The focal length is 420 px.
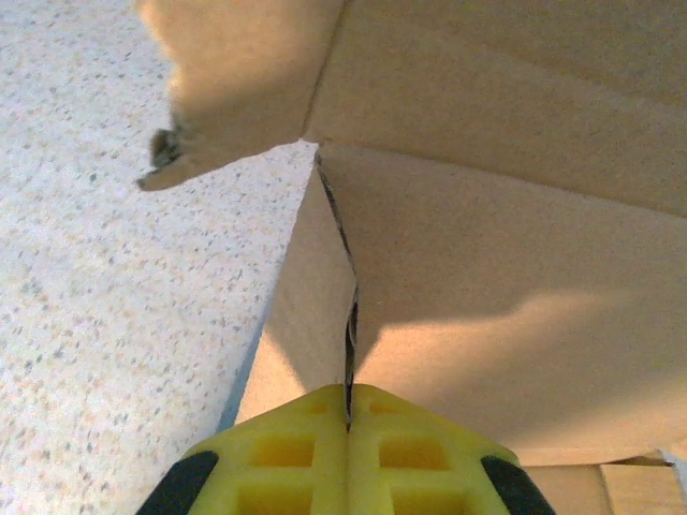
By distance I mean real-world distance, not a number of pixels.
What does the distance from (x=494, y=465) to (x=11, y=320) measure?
0.24 m

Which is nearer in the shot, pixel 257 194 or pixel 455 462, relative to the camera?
pixel 455 462

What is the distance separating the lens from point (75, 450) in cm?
19.9

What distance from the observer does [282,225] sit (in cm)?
31.4

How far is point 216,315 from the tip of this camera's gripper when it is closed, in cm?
18.6

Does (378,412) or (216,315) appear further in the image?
(216,315)

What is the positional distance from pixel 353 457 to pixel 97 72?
0.33 metres

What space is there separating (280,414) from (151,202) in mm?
234

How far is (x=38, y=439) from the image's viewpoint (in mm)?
194

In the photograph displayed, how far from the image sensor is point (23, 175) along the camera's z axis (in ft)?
0.78

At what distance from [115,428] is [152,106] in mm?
217

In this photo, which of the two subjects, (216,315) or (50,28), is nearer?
(216,315)

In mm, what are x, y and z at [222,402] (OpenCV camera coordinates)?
(-70, 85, 241)

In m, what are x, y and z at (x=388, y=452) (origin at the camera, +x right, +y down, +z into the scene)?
(0.007, 0.032, 0.069)

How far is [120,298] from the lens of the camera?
0.24m

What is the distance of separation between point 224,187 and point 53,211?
0.349 feet

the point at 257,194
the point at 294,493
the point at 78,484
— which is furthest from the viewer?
the point at 257,194

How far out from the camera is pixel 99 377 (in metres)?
0.22

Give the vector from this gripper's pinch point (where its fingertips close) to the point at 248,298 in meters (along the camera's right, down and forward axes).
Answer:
(-0.064, -0.007, 0.183)

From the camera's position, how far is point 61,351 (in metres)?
0.21

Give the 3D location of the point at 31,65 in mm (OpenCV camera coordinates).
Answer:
(-202, -124, 268)

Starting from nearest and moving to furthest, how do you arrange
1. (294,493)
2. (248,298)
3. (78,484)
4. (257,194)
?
(294,493) → (78,484) → (248,298) → (257,194)

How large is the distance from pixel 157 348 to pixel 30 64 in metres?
0.20

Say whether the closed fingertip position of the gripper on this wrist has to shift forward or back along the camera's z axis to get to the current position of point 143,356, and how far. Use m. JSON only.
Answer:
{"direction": "forward", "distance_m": 0.137}

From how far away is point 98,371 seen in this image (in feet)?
0.71

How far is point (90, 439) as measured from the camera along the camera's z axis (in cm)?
20.4

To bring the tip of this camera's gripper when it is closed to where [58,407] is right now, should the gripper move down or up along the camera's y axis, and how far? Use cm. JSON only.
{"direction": "down", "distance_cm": 4.0}
